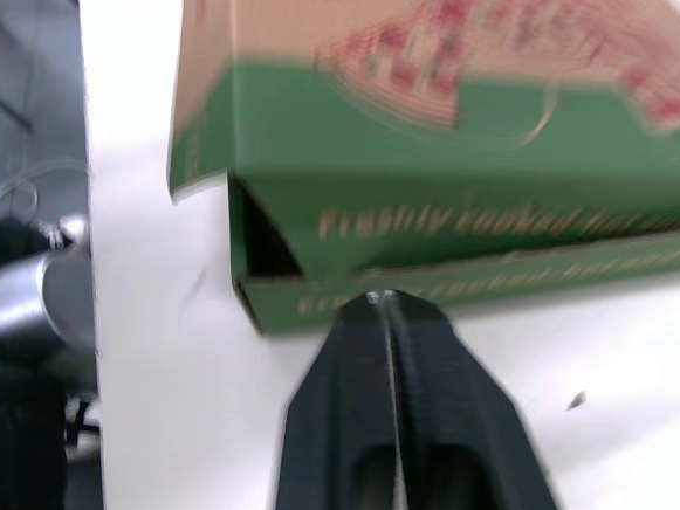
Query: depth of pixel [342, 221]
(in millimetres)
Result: About 125 millimetres.
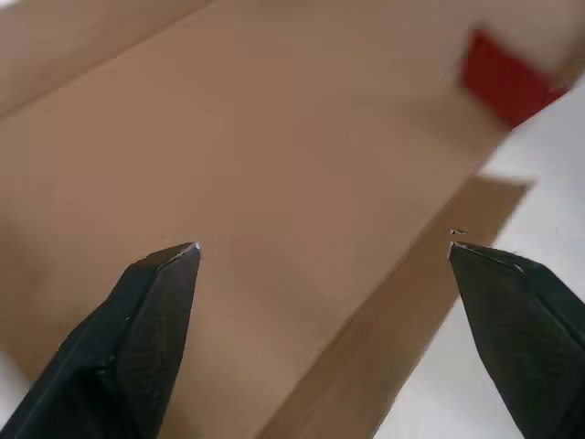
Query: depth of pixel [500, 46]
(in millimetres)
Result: About 191 millimetres.
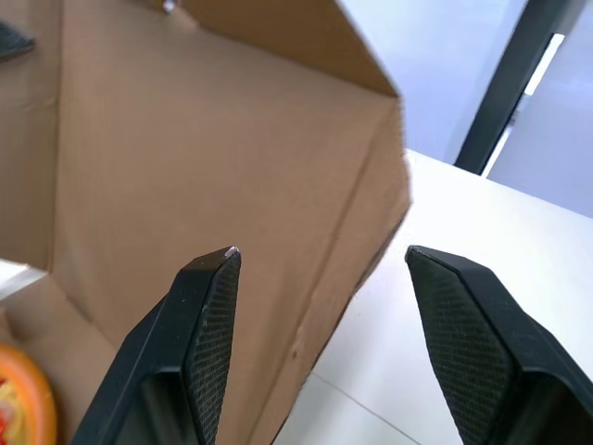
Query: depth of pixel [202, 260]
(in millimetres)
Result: About 86 millimetres.
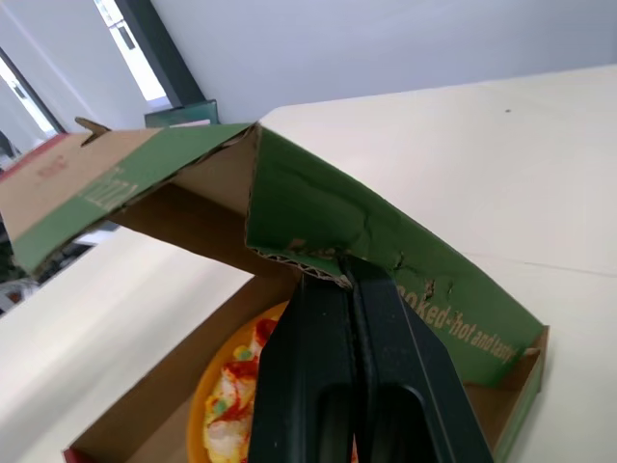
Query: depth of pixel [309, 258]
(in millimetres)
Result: About 80 millimetres.
